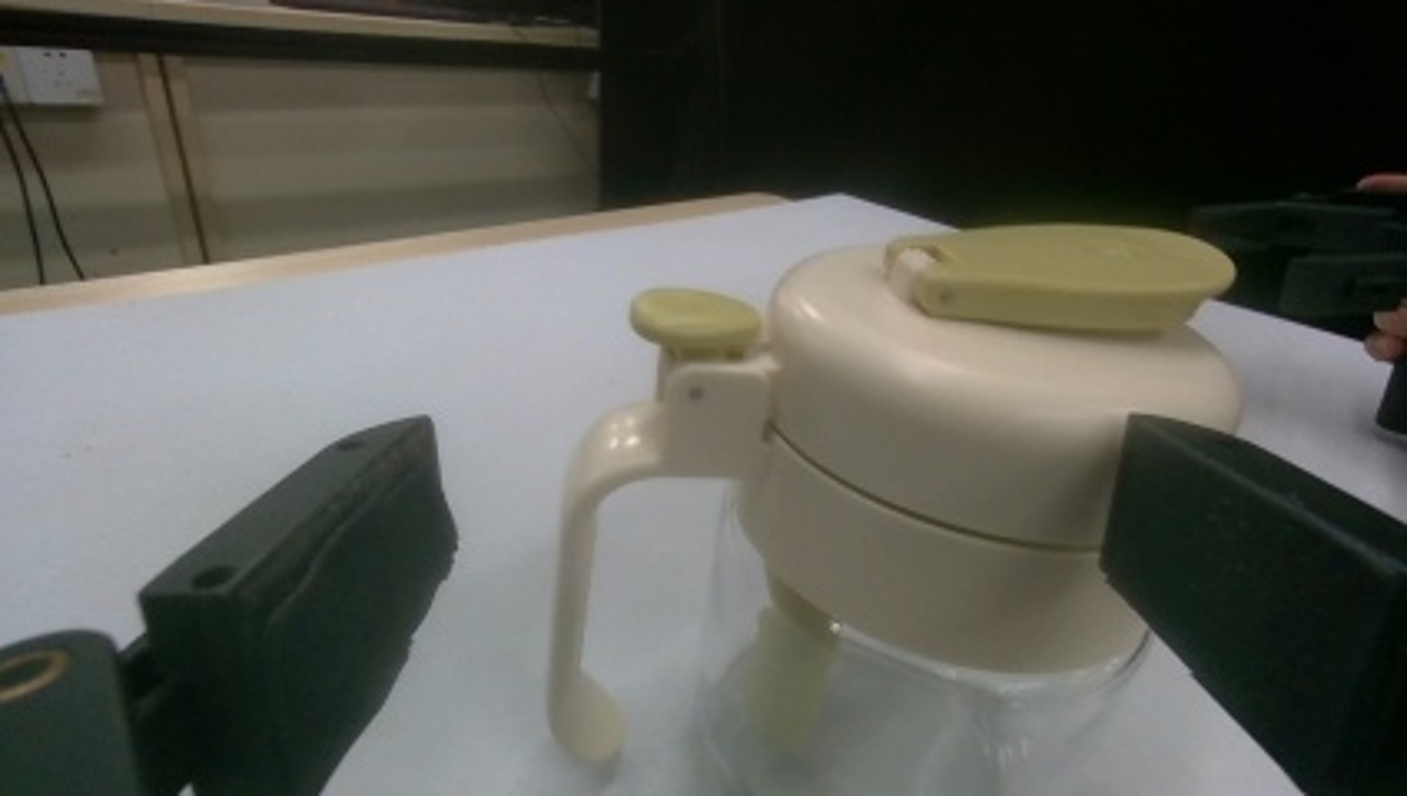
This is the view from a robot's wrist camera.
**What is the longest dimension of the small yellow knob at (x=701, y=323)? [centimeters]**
about 2.1 centimeters

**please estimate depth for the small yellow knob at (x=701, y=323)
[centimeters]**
about 11.4 centimeters

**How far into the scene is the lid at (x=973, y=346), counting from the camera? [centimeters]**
about 10.8 centimeters

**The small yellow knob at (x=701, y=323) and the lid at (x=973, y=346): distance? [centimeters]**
about 4.1 centimeters

